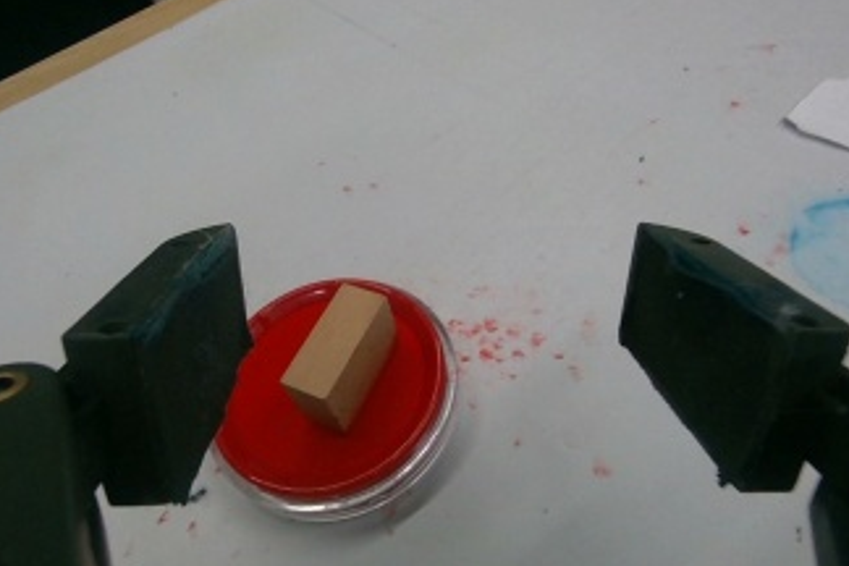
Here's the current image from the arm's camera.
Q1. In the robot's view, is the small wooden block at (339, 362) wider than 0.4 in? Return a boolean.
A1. true

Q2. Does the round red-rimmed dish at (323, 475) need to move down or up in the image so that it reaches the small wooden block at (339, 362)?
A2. up

